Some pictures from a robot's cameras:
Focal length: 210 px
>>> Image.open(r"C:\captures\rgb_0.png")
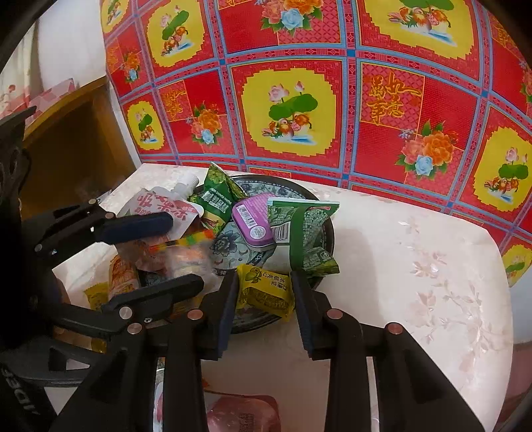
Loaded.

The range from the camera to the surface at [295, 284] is 10.3 cm.
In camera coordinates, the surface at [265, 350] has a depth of 11.2 cm.
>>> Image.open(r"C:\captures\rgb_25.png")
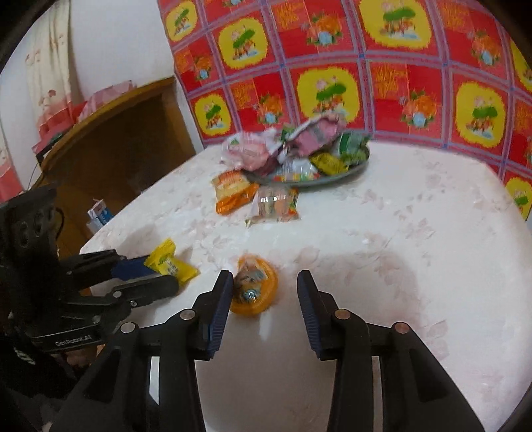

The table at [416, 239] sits 12.6 cm from the camera.
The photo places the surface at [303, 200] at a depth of 19.9 cm.
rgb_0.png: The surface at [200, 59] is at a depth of 18.4 cm.
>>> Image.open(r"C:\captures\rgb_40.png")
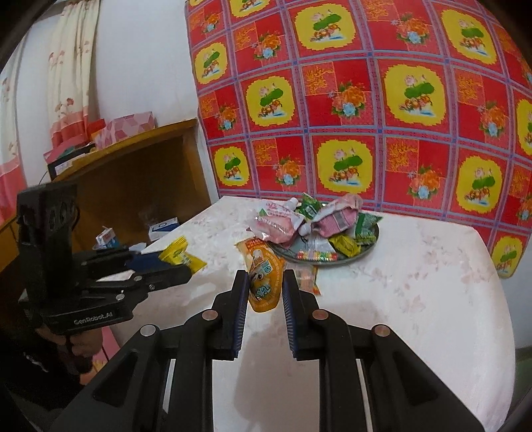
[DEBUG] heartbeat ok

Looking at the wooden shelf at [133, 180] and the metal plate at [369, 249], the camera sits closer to the metal plate.
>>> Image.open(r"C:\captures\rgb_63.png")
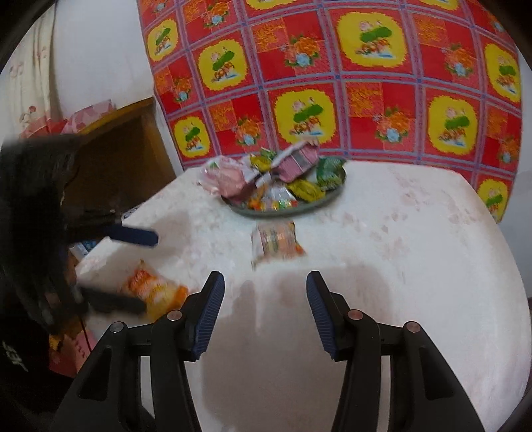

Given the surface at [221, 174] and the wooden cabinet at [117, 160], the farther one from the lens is the wooden cabinet at [117, 160].
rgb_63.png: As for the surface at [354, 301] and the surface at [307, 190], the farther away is the surface at [307, 190].
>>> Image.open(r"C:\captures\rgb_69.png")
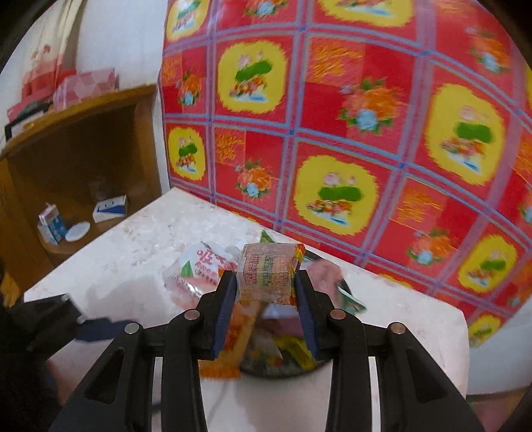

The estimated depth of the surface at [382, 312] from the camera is 20.4 cm.
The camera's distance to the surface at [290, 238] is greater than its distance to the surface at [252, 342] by 17.2 cm.
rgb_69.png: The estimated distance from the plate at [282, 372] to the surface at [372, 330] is 11.7 cm.
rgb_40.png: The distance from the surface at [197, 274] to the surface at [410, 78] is 45.9 cm.
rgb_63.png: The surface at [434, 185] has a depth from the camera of 21.4 cm.
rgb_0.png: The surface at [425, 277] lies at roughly 12.6 cm from the camera.
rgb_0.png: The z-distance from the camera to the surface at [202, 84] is 21.3 cm.
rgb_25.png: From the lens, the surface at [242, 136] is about 25.4 cm away.
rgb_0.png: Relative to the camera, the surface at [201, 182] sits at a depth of 26.6 cm.
